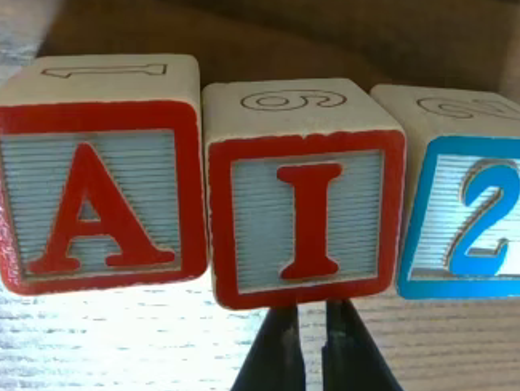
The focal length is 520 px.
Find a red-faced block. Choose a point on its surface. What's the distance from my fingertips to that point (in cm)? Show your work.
Where the fingertips would meet: pixel (296, 337), depth ≈ 9.5 cm
Red-faced block: pixel (304, 140), depth ≈ 7.2 cm
Ahead = object depth − fingertip depth = 7.2 − 9.5 = -2.3 cm
Right of the fingertips ≈ 0.1 cm
Down from the fingertips ≈ -3.6 cm
Total distance = √(ahead² + right² + down²) = √((-2.3)² + 0.1² + (-3.6)²) = 4.3 cm
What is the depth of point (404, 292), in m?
0.087
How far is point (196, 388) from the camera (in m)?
0.126
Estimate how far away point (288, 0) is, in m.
0.097
